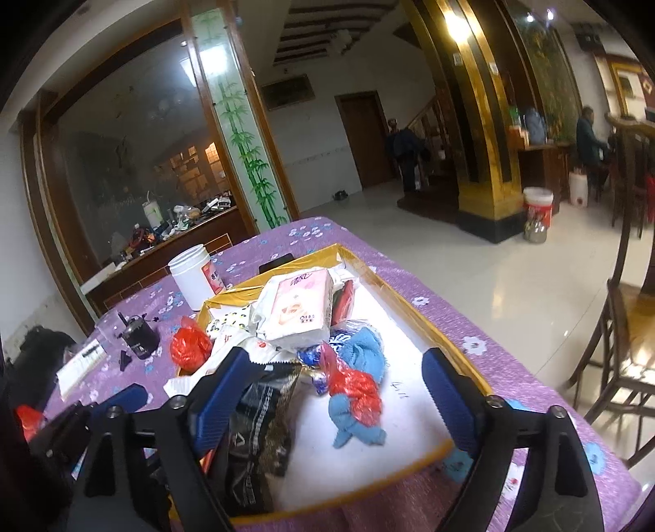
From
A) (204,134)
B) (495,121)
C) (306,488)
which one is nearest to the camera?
(306,488)

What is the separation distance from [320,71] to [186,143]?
4.136 m

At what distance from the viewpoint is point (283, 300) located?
0.775 feet

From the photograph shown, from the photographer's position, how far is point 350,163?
4580 mm

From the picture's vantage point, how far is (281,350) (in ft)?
0.772

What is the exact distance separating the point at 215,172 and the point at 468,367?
1.497 m

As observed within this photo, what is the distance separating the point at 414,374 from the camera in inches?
7.38

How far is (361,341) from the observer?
18.5 centimetres

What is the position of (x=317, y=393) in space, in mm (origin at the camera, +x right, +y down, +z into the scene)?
(-15, 96, 203)

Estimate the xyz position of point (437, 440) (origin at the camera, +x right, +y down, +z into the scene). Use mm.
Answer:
(69, 105, 132)

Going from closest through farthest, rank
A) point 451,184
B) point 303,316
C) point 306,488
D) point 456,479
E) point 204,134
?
point 456,479
point 306,488
point 303,316
point 204,134
point 451,184

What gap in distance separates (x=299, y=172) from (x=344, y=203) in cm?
105.2

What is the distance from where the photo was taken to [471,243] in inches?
74.75

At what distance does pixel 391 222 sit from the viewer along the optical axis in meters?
2.808

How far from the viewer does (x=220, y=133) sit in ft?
3.539

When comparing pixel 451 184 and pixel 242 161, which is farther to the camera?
pixel 451 184

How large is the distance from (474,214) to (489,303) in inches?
39.22

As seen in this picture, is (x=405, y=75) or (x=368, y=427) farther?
(x=405, y=75)

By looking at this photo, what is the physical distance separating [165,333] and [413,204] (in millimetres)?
3134

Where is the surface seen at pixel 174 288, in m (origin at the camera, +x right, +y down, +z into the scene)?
(-0.444, 0.019, 0.602)

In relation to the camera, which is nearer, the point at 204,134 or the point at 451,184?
the point at 204,134

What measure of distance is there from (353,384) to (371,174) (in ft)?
17.100

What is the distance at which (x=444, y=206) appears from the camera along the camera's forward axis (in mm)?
2429
